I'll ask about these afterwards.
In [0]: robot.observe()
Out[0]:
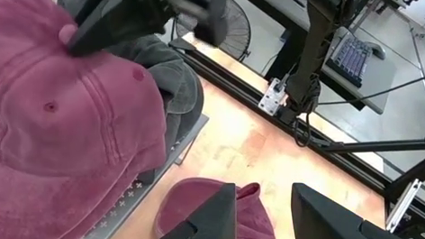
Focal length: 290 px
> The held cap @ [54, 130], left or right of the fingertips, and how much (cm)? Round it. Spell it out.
Left by fifteen centimetres
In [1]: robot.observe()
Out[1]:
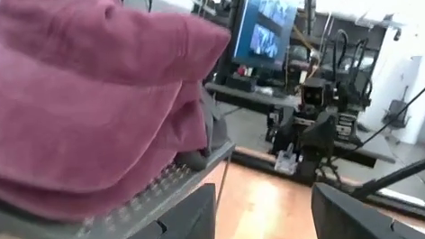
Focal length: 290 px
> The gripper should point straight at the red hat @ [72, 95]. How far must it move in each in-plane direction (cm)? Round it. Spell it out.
Left by eleven centimetres; up by two centimetres
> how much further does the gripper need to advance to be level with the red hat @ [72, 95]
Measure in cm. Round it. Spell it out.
Eight centimetres
